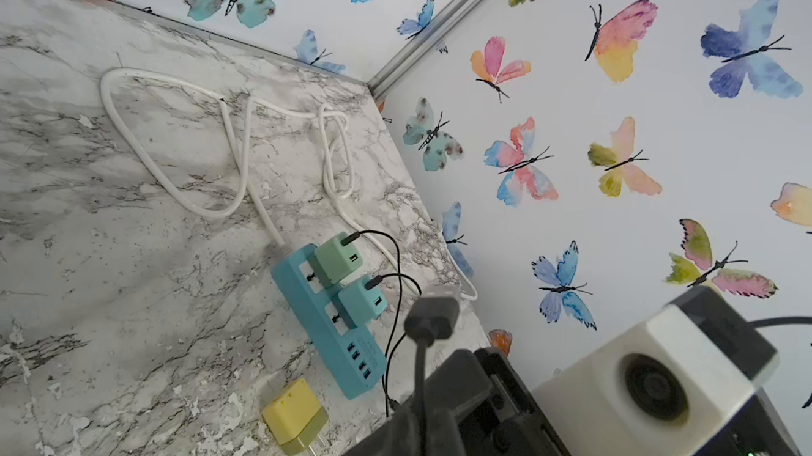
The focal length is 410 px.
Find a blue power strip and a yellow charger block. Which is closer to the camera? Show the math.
Blue power strip: at (352, 353), depth ≈ 43.8 cm
Yellow charger block: at (294, 414), depth ≈ 36.0 cm
Depths: 36.0 < 43.8
Answer: yellow charger block
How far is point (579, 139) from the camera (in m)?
0.711
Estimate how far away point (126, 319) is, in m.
0.319
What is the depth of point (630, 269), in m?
0.677
